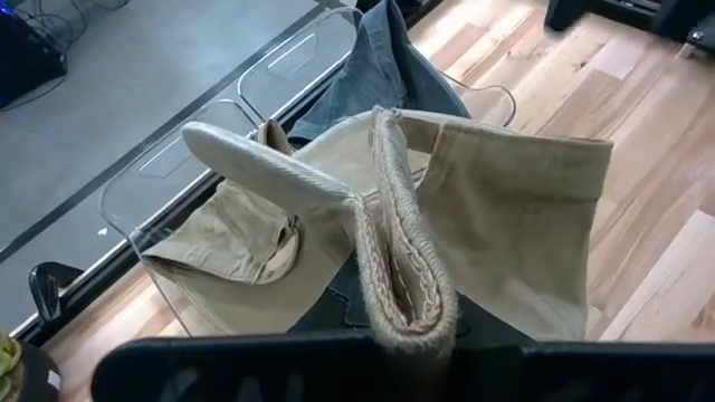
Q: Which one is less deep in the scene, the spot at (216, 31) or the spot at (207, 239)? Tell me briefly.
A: The spot at (207, 239) is nearer.
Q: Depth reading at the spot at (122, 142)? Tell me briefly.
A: About 71.7 inches.
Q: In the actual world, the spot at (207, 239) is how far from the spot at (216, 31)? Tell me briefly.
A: I get 86.6 inches.
